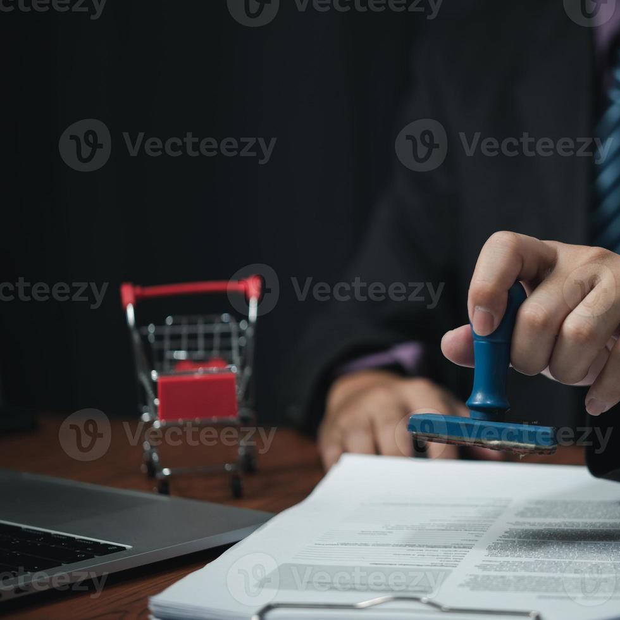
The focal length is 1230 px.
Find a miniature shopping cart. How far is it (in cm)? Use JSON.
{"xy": [196, 372], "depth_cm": 66.5}
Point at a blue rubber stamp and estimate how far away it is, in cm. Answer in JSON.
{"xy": [486, 399], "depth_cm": 56.9}
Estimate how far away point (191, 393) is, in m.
0.649
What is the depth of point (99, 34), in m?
1.271
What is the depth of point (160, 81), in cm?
126.9
